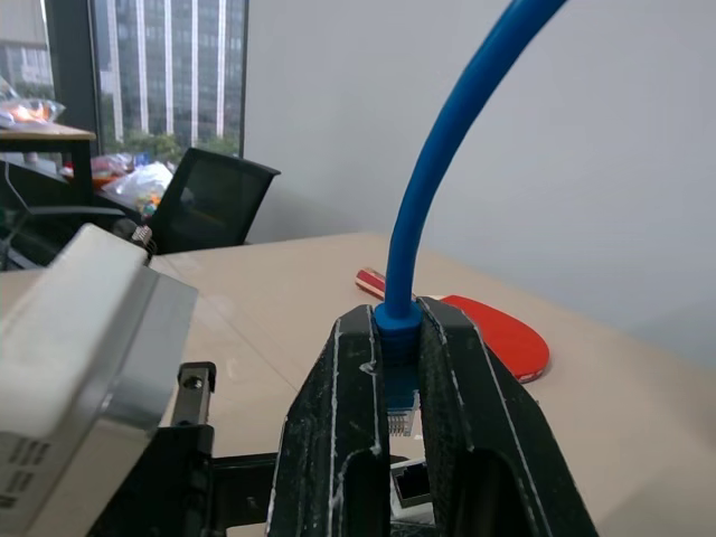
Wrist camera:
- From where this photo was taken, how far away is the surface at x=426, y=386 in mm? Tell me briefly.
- It's 79 millimeters away.
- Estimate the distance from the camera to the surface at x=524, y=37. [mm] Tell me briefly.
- About 64 millimeters.
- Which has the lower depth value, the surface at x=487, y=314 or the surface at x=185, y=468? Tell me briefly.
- The surface at x=185, y=468.
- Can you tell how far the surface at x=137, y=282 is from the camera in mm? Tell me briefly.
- About 91 millimeters from the camera.
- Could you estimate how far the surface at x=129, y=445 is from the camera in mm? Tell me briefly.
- About 79 millimeters from the camera.
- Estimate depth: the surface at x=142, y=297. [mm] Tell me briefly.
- Estimated at 90 millimeters.
